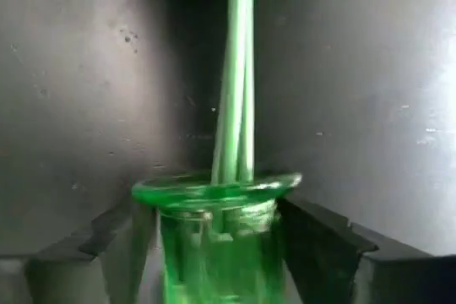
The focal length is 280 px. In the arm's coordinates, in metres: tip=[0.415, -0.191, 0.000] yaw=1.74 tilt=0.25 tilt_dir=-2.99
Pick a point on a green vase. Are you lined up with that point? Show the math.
Green vase: at (220, 227)
Spot straight below the gripper: (217, 199)
Gap right in the image: about -0.001 m
Gap up in the image: about -0.003 m
Image right, in the arm's axes = (cos(yaw), sin(yaw)) = (cos(1.74), sin(1.74)) = (-0.168, 0.986)
Image up, in the arm's axes = (-sin(yaw), cos(yaw)) = (-0.986, -0.168)
Move = gap right * image right + gap up * image up = -0.001 * (-0.168, 0.986) + (-0.003) * (-0.986, -0.168) = (0.003, 0.000) m
New position = tip + move = (0.415, -0.191) + (0.003, 0.000) = (0.418, -0.191) m
Distance to move = sqrt(0.003^2 + 0.000^2) = 0.003 m
Lined up (within 0.02 m)? 0.003 < 0.02, so yes
